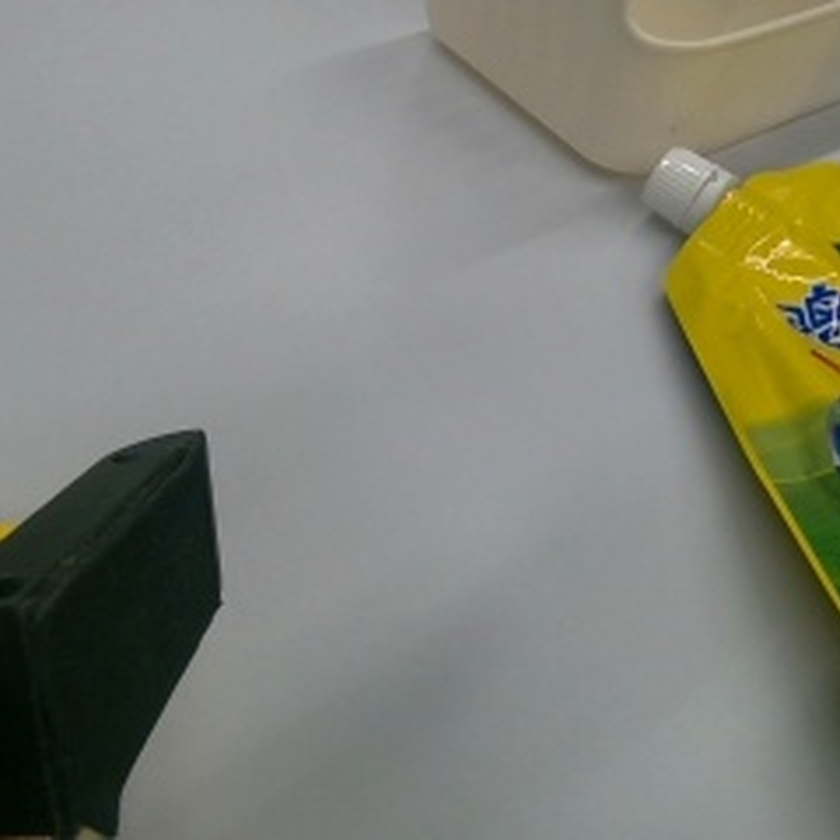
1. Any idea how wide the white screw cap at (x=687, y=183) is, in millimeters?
That'd be about 19 mm.
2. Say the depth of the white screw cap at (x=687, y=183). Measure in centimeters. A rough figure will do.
22 cm.
